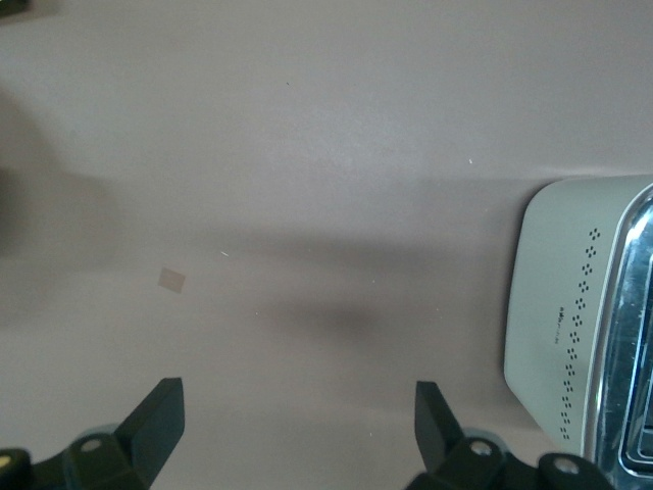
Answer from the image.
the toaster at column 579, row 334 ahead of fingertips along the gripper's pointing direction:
5 in
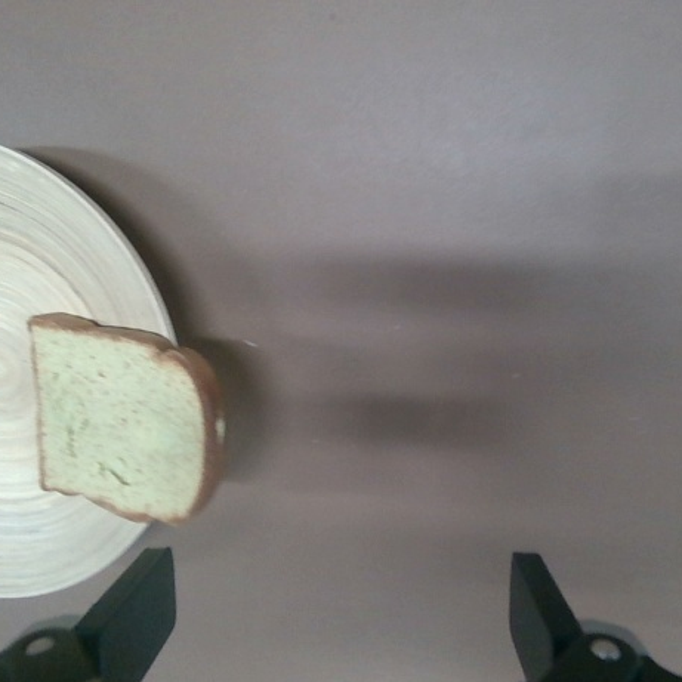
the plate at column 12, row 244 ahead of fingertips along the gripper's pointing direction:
9 in
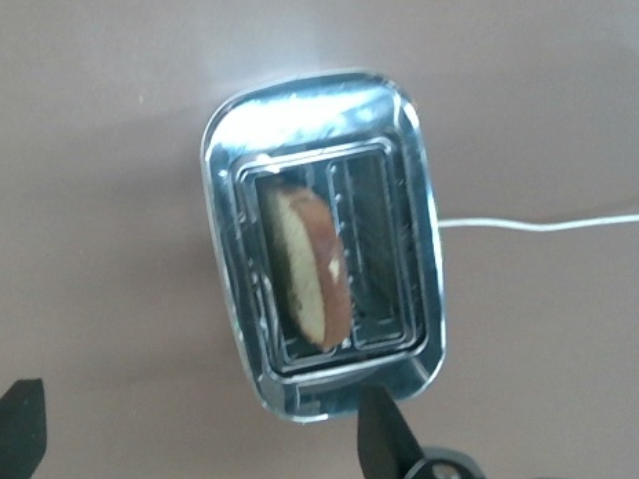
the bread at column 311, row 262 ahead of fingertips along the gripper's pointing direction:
7 in
